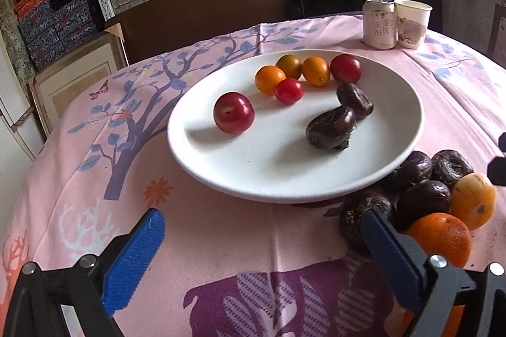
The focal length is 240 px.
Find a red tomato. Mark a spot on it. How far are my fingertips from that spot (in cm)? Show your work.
Where the fingertips would meet: pixel (262, 206), depth ≈ 13.1 cm
Red tomato: pixel (234, 114), depth ≈ 22.2 cm
Forward = object depth - fingertip depth = 22.2 - 13.1 = 9.1 cm
Right of the fingertips ≈ -2.6 cm
Down from the fingertips ≈ -6.2 cm
Distance = √(forward² + right² + down²) = √(9.1² + (-2.6)² + (-6.2)²) = 11.3 cm
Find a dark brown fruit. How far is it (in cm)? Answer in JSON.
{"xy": [451, 165], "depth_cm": 15.3}
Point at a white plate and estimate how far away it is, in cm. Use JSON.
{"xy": [266, 163], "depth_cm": 20.7}
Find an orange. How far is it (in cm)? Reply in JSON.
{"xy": [439, 233], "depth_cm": 10.1}
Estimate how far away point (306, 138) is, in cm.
22.5
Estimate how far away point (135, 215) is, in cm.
19.4
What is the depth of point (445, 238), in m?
0.10
